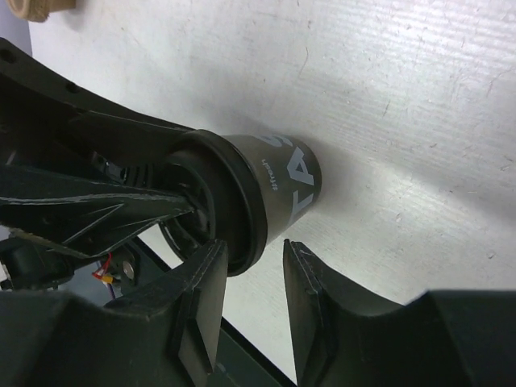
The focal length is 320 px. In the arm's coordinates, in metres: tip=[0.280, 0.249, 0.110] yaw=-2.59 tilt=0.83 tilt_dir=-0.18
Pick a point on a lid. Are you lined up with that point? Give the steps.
Lid: at (233, 201)
Spot straight below the gripper: (346, 178)
Offset right in the picture ≈ -0.016 m
Offset up in the picture ≈ 0.010 m (as if seen from straight overhead; perspective puts the point's pixel below the landing spot)
Picture right, in the arm's axes = (cos(yaw), sin(yaw)) = (cos(-2.59), sin(-2.59)) = (-0.852, -0.524)
Picture up, in the arm's axes = (-sin(yaw), cos(yaw)) = (0.524, -0.852)
Move = offset right · picture right + offset up · picture up = -0.016 · (-0.852, -0.524) + 0.010 · (0.524, -0.852) = (0.019, 0.000) m
Target = tip + move = (0.280, 0.249) + (0.019, 0.000) = (0.299, 0.249) m
Length of the move = √(0.019² + 0.000²) = 0.019 m
Lined up (within 0.02 m)? 0.019 < 0.02, so yes
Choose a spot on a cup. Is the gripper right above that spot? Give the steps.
Cup: at (286, 182)
Spot straight below the gripper: (346, 178)
Offset right in the picture ≈ -0.013 m
Offset up in the picture ≈ 0.010 m
Picture right, in the arm's axes = (cos(yaw), sin(yaw)) = (cos(-2.59), sin(-2.59)) = (-0.852, -0.524)
Picture up, in the arm's axes = (-sin(yaw), cos(yaw)) = (0.524, -0.852)
Move = offset right · picture right + offset up · picture up = -0.013 · (-0.852, -0.524) + 0.010 · (0.524, -0.852) = (0.016, -0.002) m
Target = tip + move = (0.280, 0.249) + (0.016, -0.002) = (0.296, 0.247) m
Length of the move = √(0.016² + (-0.002)²) = 0.016 m
Lined up (within 0.02 m)? 0.016 < 0.02, so yes
